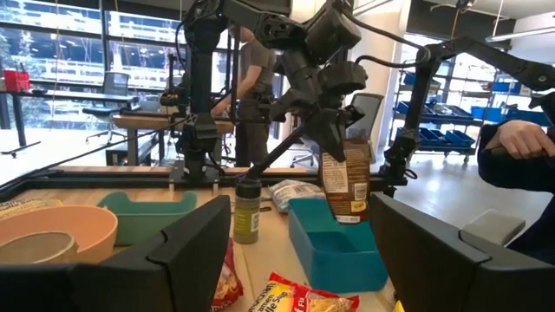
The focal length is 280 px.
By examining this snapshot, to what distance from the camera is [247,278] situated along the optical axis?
397mm

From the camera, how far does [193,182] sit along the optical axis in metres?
0.714

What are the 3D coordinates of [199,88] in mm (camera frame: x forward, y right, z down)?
(664, -188, -166)

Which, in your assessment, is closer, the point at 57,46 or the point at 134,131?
the point at 134,131

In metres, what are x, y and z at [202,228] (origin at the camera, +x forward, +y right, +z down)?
(0.076, -0.021, 0.019)

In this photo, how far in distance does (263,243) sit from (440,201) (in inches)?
116.76

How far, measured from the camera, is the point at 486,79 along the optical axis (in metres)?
4.653

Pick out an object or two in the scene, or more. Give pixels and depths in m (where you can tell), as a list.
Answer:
- container [334,247]
- bag [344,180]: 0.415 m

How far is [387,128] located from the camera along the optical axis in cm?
425.9

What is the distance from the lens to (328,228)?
54.4cm

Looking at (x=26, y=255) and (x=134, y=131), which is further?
(x=134, y=131)

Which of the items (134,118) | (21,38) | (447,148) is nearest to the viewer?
(134,118)

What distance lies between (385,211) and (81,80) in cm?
452.3

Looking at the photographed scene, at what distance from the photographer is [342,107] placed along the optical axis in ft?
1.547

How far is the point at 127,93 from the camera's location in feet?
12.420

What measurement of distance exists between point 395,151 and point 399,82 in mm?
3747

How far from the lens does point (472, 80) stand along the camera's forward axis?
4.651m

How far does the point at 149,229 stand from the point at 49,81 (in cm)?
429.0
